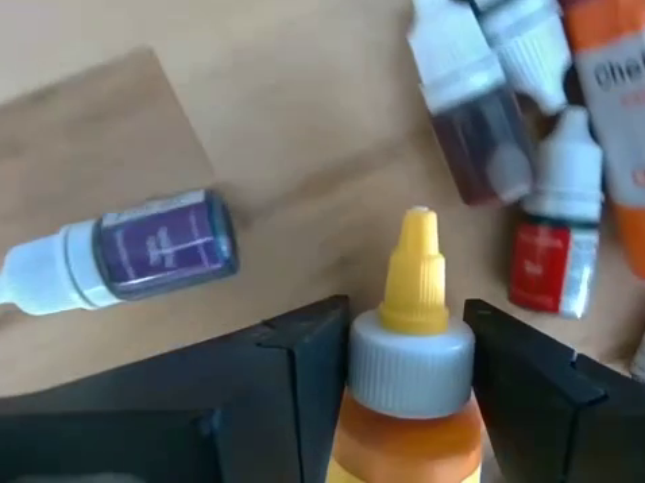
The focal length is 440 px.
<question>Would lifting the dark small vial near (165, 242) straight up in the picture leave it on the right side of the image?</question>
<answer>no</answer>
<question>If a robot that mixes up left and right were told to grab the one on the left in this view, which of the yellow bottle near (408, 435) or the dark small vial would it grab?</question>
<answer>the yellow bottle</answer>
<question>Sliding a ruler held flat across the picture from its bottom edge upward, which of the yellow bottle near (408, 435) or the dark small vial does the ruler reach first?</question>
<answer>the yellow bottle</answer>
